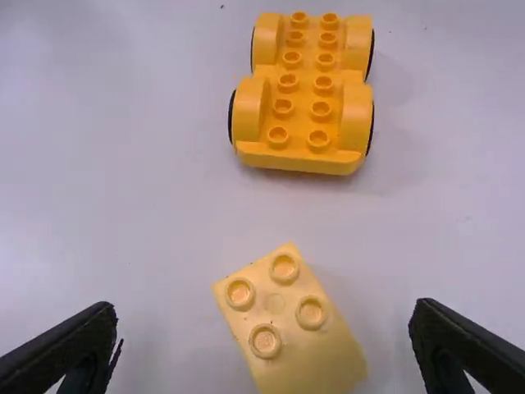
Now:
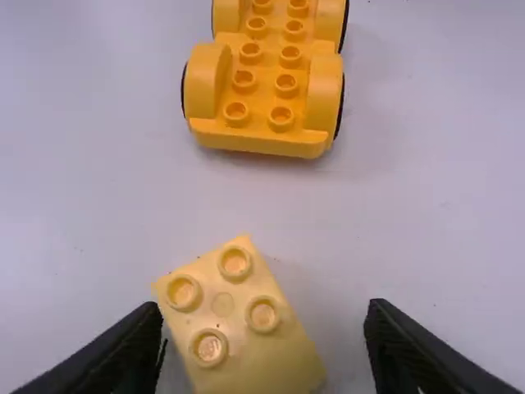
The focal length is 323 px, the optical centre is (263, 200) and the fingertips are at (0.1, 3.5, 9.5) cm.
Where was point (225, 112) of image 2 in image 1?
[268, 135]
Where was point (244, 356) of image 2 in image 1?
[296, 349]
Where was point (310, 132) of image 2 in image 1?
[344, 152]
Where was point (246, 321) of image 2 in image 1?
[296, 318]
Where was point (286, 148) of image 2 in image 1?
[323, 166]
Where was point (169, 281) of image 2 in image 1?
[229, 284]
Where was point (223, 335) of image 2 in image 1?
[277, 330]
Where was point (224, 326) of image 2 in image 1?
[277, 322]
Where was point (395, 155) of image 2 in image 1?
[421, 171]
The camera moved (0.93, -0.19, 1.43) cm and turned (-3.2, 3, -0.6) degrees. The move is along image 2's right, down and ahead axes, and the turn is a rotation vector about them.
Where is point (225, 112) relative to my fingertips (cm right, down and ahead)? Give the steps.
Match in image 1: (268, 135)
Lens distortion: small
Without the rotation = (268, 135) rotated by (3.2, -3, 0.6) degrees = (252, 116)
Disparity in x = 252 - 225 = 27 px
Pixels from centre = 252 - 263 = -11 px
Depth = (focal length × move right - pixels from centre × move ahead) / disparity = (323 × 0.93 - (-11) × 1.43) / 27 = (300.39 - (-15.73)) / 27 = 316.12 / 27 = 11.7 cm
Right of the camera = (x - centre x) × depth / focal length = (225 - 263) × 11.7 / 323 = -1.4 cm
Down from the camera = (y - centre y) × depth / focal length = (112 - 200) × 11.7 / 323 = -3.2 cm
From the fingertips = (right, down, depth) - fingertips = (-1.4, -3.2, 11.7) - (0.1, 3.5, 9.5) = (-1.5, -6.7, 2.2) cm
Between the fingers? no
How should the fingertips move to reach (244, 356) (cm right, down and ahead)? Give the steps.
Match in image 1: (296, 349)
Lens distortion: small
Without the rotation = (296, 349) rotated by (3.2, -3, 0.6) degrees = (277, 327)
Disparity in x = 277 - 244 = 33 px
Pixels from centre = 277 - 263 = 14 px
Depth = (focal length × move right - pixels from centre × move ahead) / disparity = (323 × 0.93 - 14 × 1.43) / 33 = (300.39 - 20.02) / 33 = 280.37 / 33 = 8.5 cm
Right of the camera = (x - centre x) × depth / focal length = (244 - 263) × 8.5 / 323 = -0.5 cm
Down from the camera = (y - centre y) × depth / focal length = (356 - 200) × 8.5 / 323 = 4.1 cm
From the fingertips = (right, down, depth) - fingertips = (-0.5, 4.1, 8.5) - (0.1, 3.5, 9.5) = (-0.6, 0.6, -1.0) cm
Between the fingers? yes
